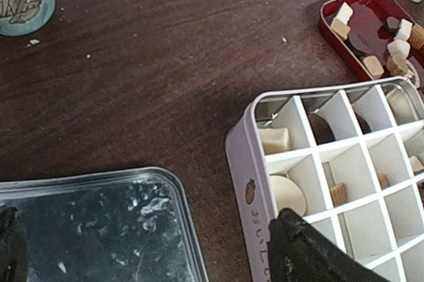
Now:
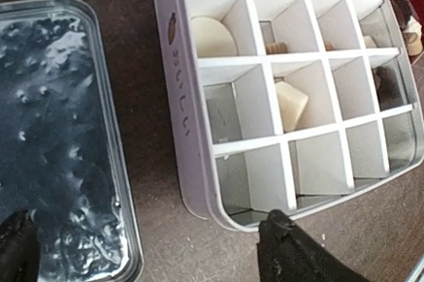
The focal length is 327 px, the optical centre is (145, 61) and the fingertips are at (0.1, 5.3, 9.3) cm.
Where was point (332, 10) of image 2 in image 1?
[382, 142]
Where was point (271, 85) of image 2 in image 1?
[338, 234]
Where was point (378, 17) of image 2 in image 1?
[422, 136]
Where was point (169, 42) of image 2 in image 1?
[247, 202]
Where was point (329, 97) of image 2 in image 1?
[385, 229]
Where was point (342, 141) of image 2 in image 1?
[398, 265]
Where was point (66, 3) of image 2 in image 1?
[151, 171]
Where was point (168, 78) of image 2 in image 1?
[246, 231]
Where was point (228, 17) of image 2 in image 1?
[294, 171]
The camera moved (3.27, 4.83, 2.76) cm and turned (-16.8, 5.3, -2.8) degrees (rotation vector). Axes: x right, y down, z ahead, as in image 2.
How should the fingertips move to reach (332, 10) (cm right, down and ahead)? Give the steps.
In image 1: (382, 142)
Lens distortion: too large to triangulate
Estimated depth ≈ 22.4 cm
Right of the camera ≈ 14.5 cm
Down from the camera ≈ -4.0 cm
From the fingertips = (right, down, depth) − fingertips = (14.5, -4.0, 22.4) − (0.1, 5.3, 9.3) = (14.4, -9.3, 13.1) cm
If I closed now, would that point be between the fingertips? no
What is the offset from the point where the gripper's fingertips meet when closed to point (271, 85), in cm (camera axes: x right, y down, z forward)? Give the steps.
In image 1: (338, 234)
Lens distortion: too large to triangulate
Estimated depth ≈ 17.2 cm
Right of the camera ≈ 7.0 cm
Down from the camera ≈ 1.4 cm
From the fingertips = (right, down, depth) − fingertips = (7.0, 1.4, 17.2) − (0.1, 5.3, 9.3) = (6.9, -3.9, 7.9) cm
If I closed now, would that point be between the fingertips? no
